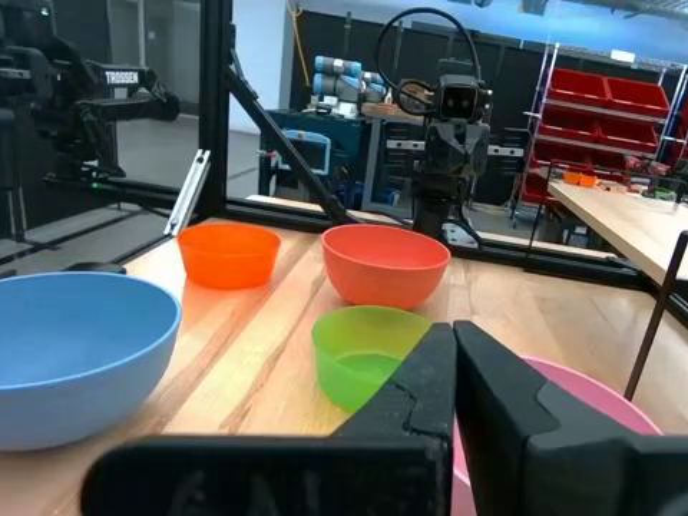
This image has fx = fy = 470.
Taking max over x of the image's centre point and the pink bowl at (635,417), which would be picked, the centre or the object?
the object
If you covered the left half of this photo with your hand, would most of the pink bowl at (635,417) still be visible?
yes
